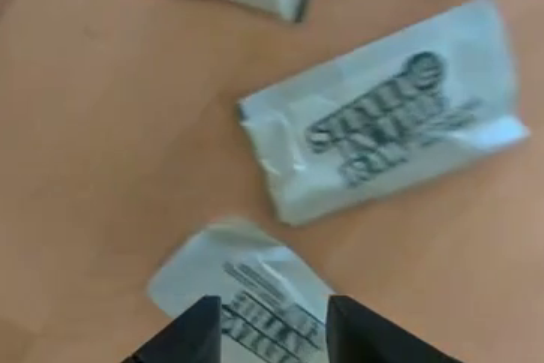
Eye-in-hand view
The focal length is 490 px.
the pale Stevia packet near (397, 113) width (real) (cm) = 3.6
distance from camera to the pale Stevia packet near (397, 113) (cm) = 11.5
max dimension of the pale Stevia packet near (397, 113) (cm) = 6.3
